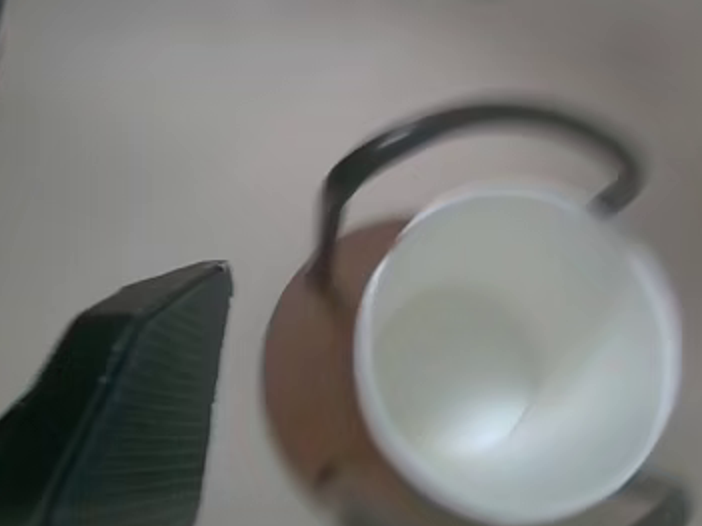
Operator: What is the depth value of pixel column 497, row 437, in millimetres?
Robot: Roughly 253 mm
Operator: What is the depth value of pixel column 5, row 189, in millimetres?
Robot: Roughly 279 mm
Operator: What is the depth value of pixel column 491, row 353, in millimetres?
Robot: Roughly 261 mm
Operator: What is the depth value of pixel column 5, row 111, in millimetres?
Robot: Roughly 286 mm
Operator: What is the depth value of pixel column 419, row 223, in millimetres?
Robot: Roughly 198 mm
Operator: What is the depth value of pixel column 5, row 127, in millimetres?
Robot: Roughly 285 mm
